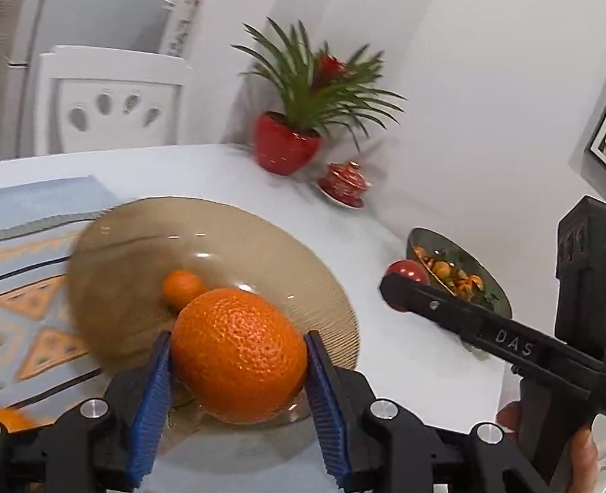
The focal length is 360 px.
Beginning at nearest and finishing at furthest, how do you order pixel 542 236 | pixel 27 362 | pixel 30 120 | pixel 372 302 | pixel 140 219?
pixel 27 362, pixel 140 219, pixel 372 302, pixel 542 236, pixel 30 120

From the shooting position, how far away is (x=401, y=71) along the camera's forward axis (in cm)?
75.3

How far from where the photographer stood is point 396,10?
27.94 inches

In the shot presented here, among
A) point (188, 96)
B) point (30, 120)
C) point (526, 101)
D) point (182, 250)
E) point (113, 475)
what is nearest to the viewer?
point (113, 475)

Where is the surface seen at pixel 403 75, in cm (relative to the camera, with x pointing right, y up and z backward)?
(24.3, 38.6, -75.4)

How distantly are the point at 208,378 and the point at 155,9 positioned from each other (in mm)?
1263

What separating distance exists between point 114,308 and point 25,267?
10.5cm

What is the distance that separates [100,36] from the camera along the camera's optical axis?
867 mm

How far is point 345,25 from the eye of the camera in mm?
785

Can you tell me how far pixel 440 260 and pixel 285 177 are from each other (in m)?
0.390

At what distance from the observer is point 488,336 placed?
15.8 centimetres

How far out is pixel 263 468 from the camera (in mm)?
261

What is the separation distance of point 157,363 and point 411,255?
60.0 centimetres

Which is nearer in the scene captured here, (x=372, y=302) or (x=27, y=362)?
(x=27, y=362)

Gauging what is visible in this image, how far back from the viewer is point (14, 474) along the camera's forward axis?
0.047 metres

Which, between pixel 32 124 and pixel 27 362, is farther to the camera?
pixel 32 124

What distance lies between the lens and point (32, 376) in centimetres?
21.8

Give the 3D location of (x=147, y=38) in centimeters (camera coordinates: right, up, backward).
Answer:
(-48.9, 70.9, -100.2)

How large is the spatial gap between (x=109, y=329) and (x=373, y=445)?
0.953 ft

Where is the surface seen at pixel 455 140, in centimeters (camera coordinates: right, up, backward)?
(34.3, 22.9, -73.6)

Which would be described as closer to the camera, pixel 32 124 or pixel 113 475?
pixel 113 475

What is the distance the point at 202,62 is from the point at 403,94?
0.491m

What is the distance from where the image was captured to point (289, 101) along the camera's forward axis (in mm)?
738
